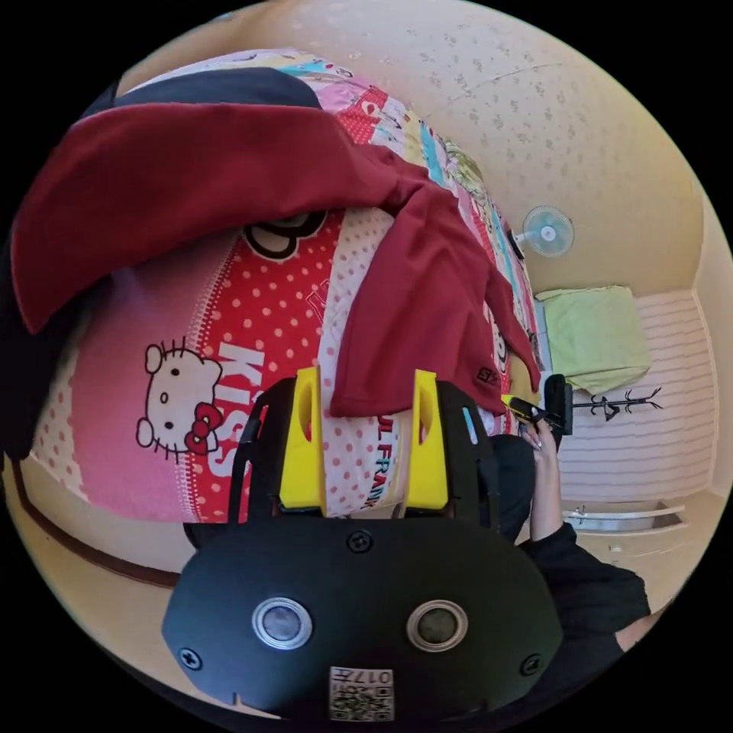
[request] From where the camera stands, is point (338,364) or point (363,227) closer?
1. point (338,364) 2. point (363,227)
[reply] 1. point (338,364)
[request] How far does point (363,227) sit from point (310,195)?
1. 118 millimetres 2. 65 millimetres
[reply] 1. 118 millimetres
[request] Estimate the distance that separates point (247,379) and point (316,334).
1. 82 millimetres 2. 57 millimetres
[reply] 1. 82 millimetres
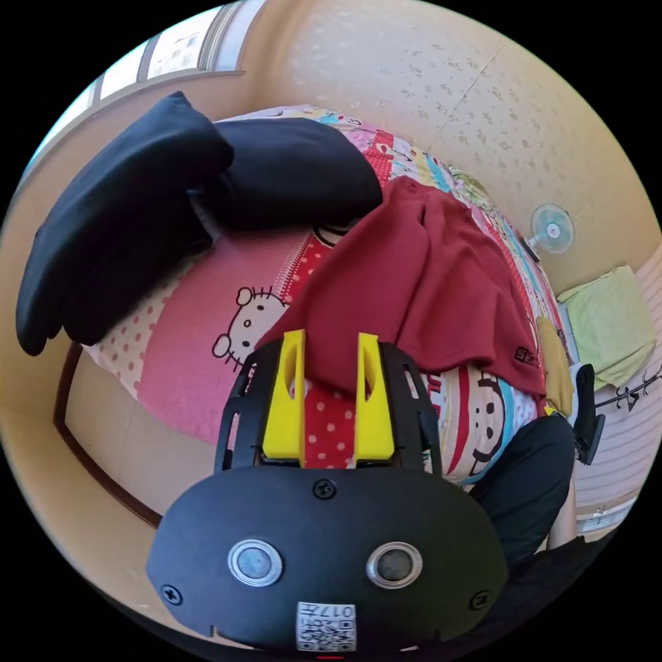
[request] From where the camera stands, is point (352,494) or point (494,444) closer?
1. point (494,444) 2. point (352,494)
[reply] 2. point (352,494)
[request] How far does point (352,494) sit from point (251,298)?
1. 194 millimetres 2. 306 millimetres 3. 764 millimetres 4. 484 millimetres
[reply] 1. 194 millimetres
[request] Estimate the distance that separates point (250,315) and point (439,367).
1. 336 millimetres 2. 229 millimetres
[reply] 2. 229 millimetres
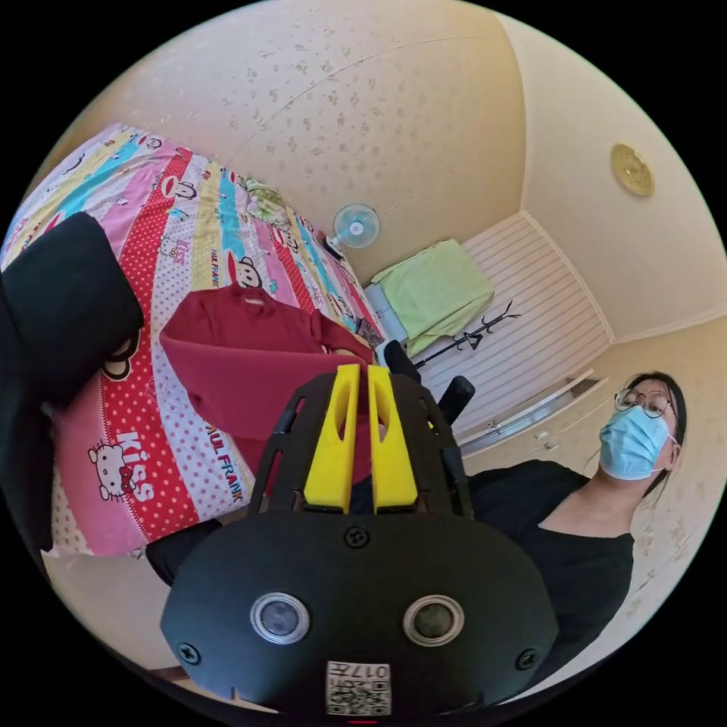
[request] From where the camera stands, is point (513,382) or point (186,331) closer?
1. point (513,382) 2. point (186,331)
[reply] 2. point (186,331)
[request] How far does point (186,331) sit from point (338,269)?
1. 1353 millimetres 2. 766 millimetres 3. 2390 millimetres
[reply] 1. 1353 millimetres
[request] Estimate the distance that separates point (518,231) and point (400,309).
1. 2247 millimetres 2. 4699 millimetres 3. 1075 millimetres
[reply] 1. 2247 millimetres
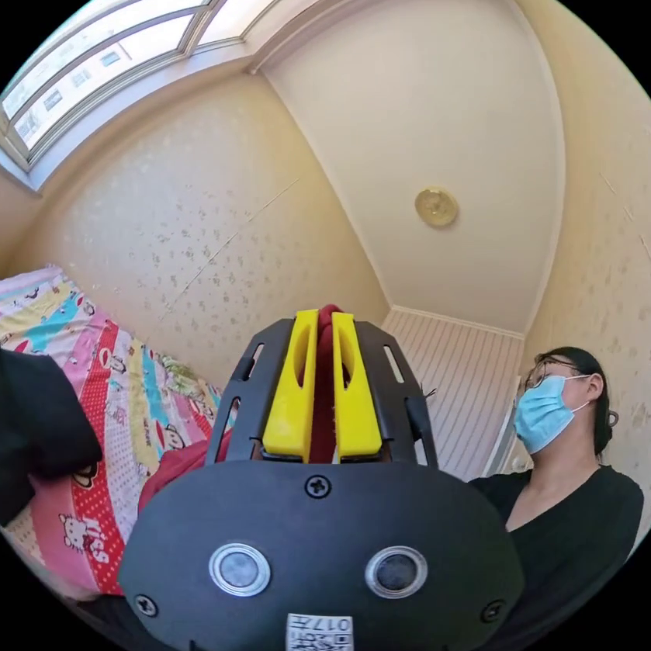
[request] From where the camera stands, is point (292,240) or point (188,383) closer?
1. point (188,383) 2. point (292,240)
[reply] 1. point (188,383)
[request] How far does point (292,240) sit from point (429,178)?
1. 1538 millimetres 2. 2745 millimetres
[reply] 1. 1538 millimetres
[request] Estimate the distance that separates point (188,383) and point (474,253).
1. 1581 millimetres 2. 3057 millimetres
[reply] 2. 3057 millimetres
